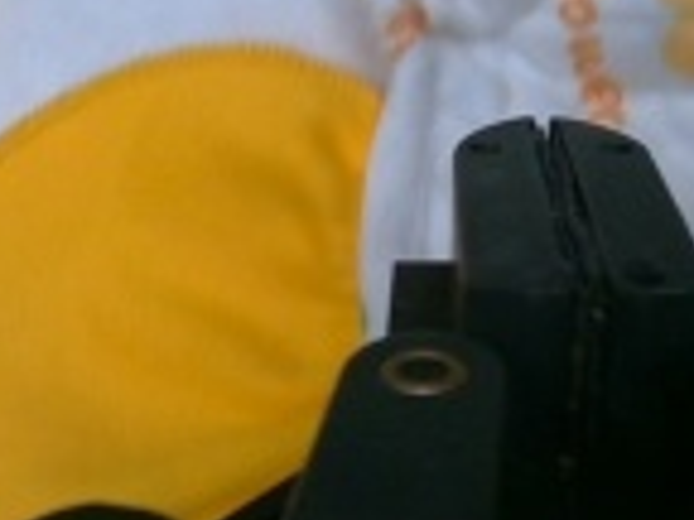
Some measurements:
Could you check if the surface at column 31, row 503 is closer to the camera than 8 cm? No.
how far away is the surface at column 484, row 74 from the camera in this shot
(in centimeters) Digits only. 13.6
Looking at this photo, what's the depth of the surface at column 65, row 512? (in centimeters) Digits only. 6.5
